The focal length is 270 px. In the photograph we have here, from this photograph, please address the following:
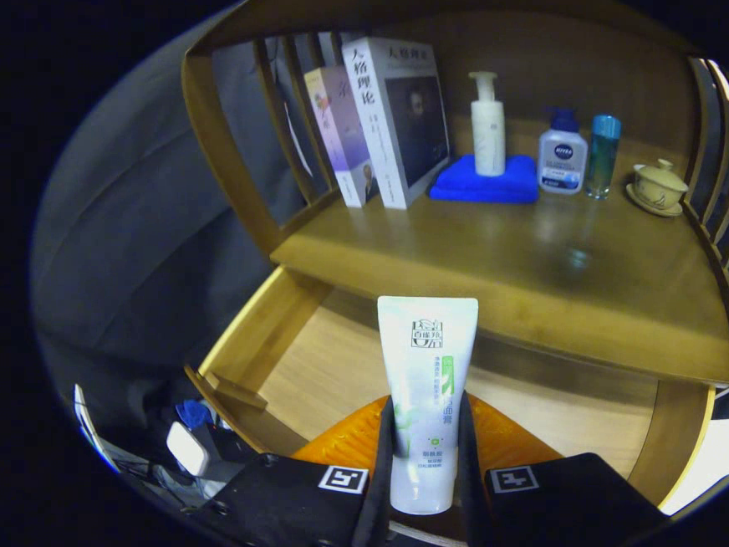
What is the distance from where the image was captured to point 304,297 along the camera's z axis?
376mm

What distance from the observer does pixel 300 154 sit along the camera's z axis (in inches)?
13.18

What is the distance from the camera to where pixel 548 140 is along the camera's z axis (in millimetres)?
230

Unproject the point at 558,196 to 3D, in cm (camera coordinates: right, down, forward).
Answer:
(23.9, -12.1, 27.2)

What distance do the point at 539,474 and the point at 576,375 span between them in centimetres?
24.3

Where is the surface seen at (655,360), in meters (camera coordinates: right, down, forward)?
(0.196, 0.069, 0.097)

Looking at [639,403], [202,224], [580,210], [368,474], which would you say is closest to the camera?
[368,474]

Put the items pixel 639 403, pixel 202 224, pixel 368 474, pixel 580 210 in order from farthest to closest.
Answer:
pixel 202 224 → pixel 580 210 → pixel 639 403 → pixel 368 474

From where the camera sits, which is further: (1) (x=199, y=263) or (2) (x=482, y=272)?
(1) (x=199, y=263)

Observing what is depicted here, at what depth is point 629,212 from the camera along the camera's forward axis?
21.2 cm

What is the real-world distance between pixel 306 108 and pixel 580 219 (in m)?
0.380

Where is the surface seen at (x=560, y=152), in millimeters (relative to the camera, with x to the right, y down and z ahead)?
(215, -172, 230)

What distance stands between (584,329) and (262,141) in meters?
0.890

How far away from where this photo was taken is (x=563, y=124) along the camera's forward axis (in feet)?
0.669

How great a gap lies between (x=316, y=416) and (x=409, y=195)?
1.066ft

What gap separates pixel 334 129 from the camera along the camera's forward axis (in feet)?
0.929

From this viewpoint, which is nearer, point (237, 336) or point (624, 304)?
point (624, 304)

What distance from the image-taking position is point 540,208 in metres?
0.263

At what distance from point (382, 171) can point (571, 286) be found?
248 millimetres

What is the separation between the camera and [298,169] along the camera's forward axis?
340 mm

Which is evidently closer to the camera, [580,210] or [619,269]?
[619,269]

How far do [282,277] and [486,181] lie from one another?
0.943 ft

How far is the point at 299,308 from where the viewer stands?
1.226ft
